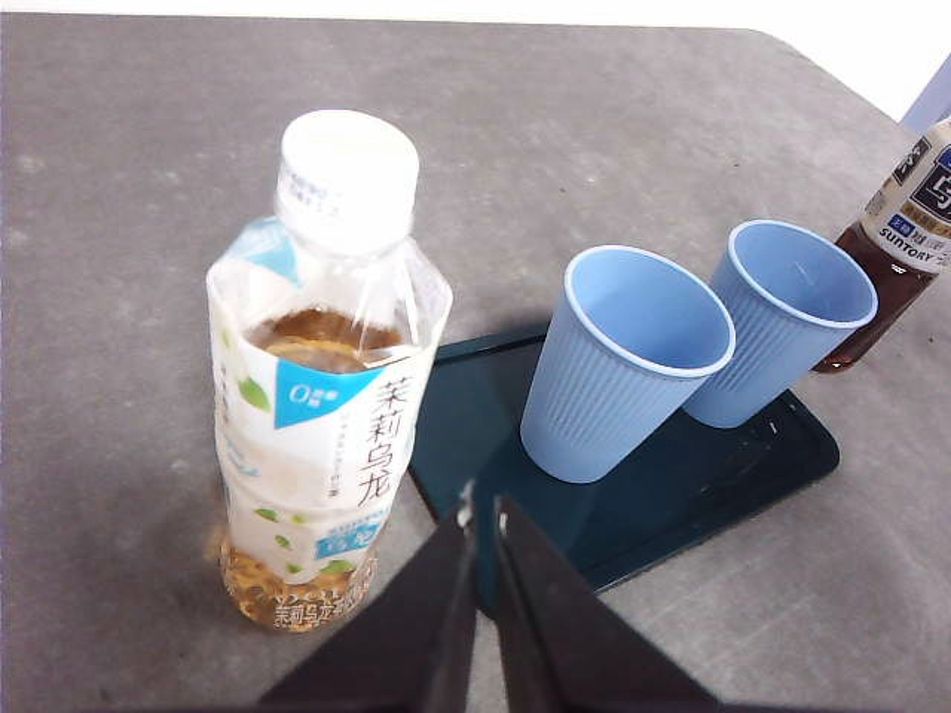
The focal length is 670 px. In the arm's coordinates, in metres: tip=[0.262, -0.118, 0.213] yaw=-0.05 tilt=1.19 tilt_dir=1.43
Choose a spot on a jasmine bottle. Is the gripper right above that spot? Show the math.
Jasmine bottle: at (327, 370)
Where the gripper would land: below the picture
Offset right in the picture ≈ -0.036 m
Offset up in the picture ≈ 0.044 m
Picture right, in the arm's axes = (cos(yaw), sin(yaw)) = (cos(-0.05), sin(-0.05)) = (0.999, -0.050)
Picture up, in the arm's axes = (-sin(yaw), cos(yaw)) = (0.050, 0.999)
Move = offset right * picture right + offset up * picture up = -0.036 * (0.999, -0.050) + 0.044 * (0.050, 0.999) = (-0.034, 0.046) m
Target = tip + move = (0.262, -0.118) + (-0.034, 0.046) = (0.228, -0.072) m
Length of the move = sqrt((-0.034)^2 + 0.046^2) = 0.057 m
Lined up (within 0.02 m)? 0.057 >= 0.02, so no
